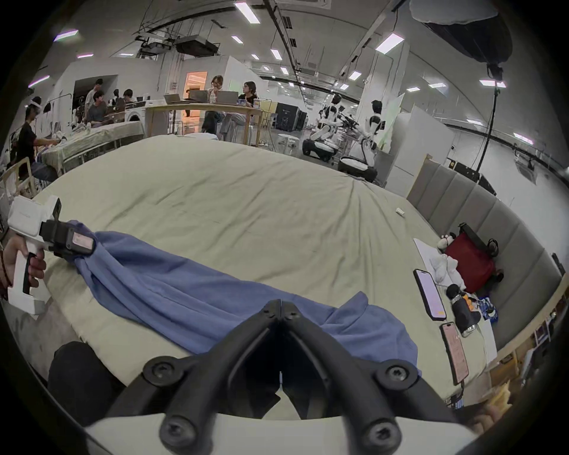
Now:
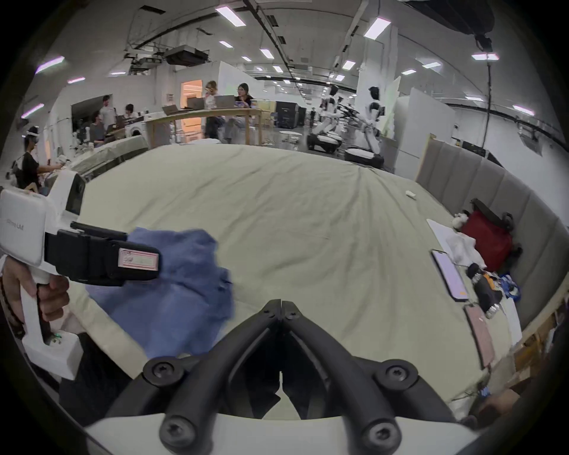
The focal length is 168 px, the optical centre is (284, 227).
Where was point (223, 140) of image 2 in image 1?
[220, 135]
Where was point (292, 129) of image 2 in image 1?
[290, 132]
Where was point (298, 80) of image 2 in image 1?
[302, 84]
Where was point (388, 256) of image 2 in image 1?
[372, 273]
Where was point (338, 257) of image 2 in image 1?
[326, 270]
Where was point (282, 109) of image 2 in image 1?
[283, 111]
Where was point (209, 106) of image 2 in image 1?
[211, 100]
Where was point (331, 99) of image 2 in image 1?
[333, 107]
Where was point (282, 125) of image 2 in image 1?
[280, 127]
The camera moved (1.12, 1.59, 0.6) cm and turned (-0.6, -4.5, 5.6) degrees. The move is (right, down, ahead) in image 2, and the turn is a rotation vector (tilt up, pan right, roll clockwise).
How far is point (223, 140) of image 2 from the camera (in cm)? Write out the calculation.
Same point in image 1: (220, 135)
Lens distortion: too large to triangulate
Estimated depth: about 232.7 cm
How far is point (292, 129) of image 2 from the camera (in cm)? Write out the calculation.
Same point in image 1: (290, 132)
Lens distortion: too large to triangulate
Estimated depth: about 716.4 cm
